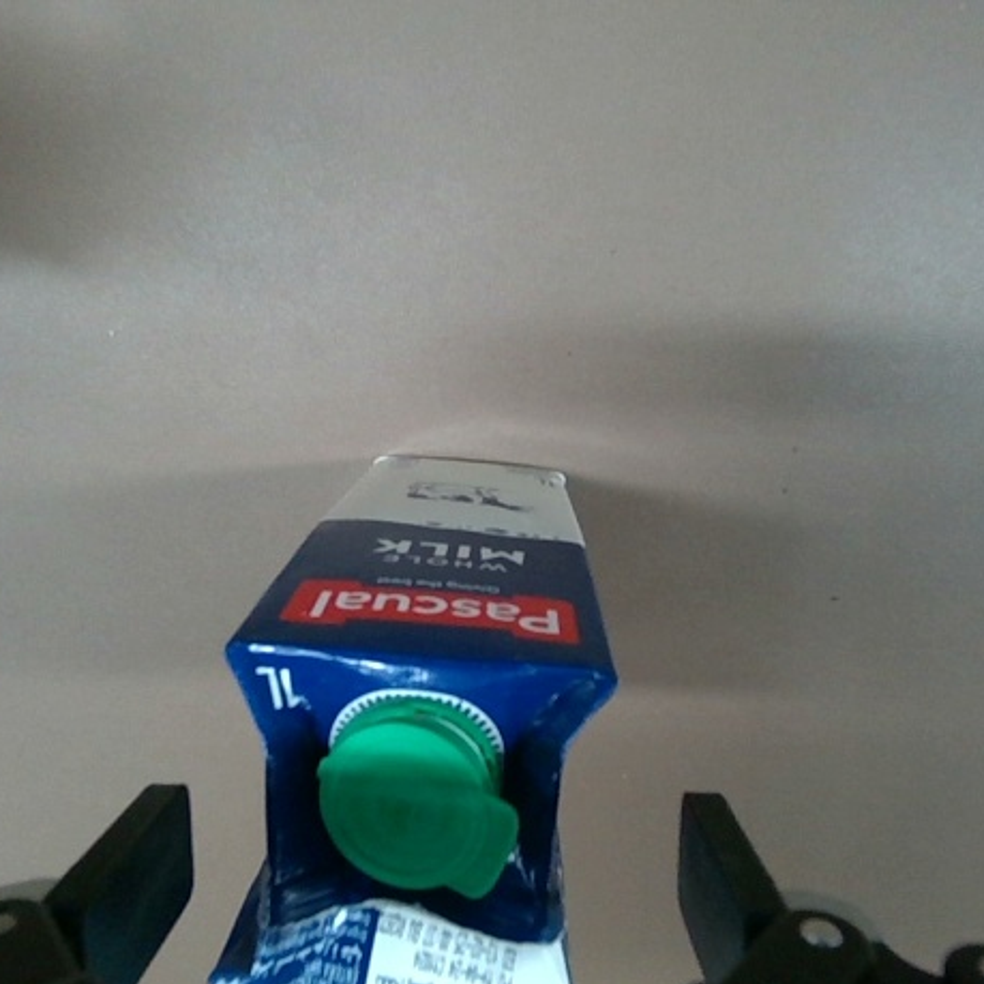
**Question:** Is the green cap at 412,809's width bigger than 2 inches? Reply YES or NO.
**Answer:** NO

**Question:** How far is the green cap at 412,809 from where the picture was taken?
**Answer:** 14.0 centimeters

